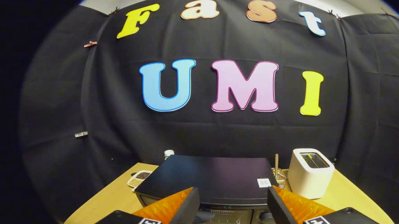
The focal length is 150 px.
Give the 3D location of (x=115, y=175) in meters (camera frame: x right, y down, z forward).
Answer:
(-0.602, 0.450, 0.798)

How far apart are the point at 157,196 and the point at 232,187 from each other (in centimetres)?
16.2

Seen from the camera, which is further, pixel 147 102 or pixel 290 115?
pixel 147 102

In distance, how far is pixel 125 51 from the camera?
84.5cm

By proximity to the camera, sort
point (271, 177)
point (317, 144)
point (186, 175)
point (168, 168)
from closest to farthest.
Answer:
point (271, 177)
point (186, 175)
point (168, 168)
point (317, 144)

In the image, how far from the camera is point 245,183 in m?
0.274

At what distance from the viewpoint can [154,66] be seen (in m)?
0.820

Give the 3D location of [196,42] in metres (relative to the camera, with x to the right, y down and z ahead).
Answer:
(-0.041, -0.470, 0.785)

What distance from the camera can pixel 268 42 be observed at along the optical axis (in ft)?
2.390

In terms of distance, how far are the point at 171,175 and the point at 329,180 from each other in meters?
0.510

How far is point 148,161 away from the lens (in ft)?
2.807

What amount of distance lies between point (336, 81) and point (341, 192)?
0.816 metres

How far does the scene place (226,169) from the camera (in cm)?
35.1

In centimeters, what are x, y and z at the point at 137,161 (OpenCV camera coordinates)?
(-43.0, 35.2, 87.6)

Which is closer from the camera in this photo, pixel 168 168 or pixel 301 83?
pixel 168 168

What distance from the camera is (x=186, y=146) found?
0.822 metres

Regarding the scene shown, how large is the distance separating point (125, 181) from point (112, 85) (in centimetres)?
65.5

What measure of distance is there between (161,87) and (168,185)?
0.646 m

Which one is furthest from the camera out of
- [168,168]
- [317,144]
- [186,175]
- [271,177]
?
[317,144]

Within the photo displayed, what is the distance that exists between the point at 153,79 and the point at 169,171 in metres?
0.634

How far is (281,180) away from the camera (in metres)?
0.450

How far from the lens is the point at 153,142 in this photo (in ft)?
2.774
